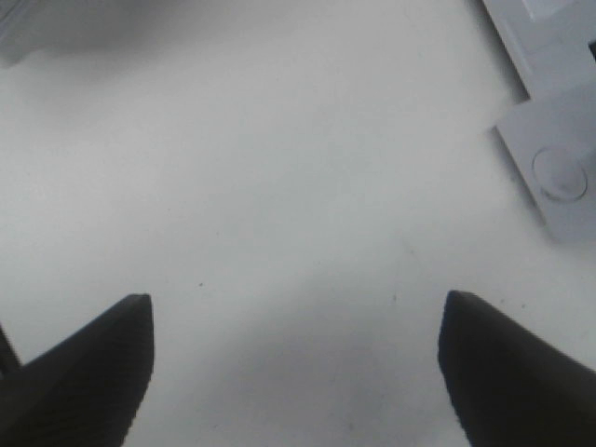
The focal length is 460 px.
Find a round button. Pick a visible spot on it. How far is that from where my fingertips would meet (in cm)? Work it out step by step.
Where the fingertips would meet: at (298, 326), depth: about 12.0 cm
Round button: at (560, 174), depth: about 27.0 cm
Forward = object depth - fingertip depth = 27.0 - 12.0 = 15.0 cm
Right of the fingertips: about 15.0 cm
Down from the fingertips: about -4.9 cm
Distance = sqrt(forward^2 + right^2 + down^2) = sqrt(15.0^2 + 15.0^2 + (-4.9)^2) = 21.8 cm
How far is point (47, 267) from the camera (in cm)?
25.5
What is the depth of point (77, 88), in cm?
26.8
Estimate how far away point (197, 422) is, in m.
0.263
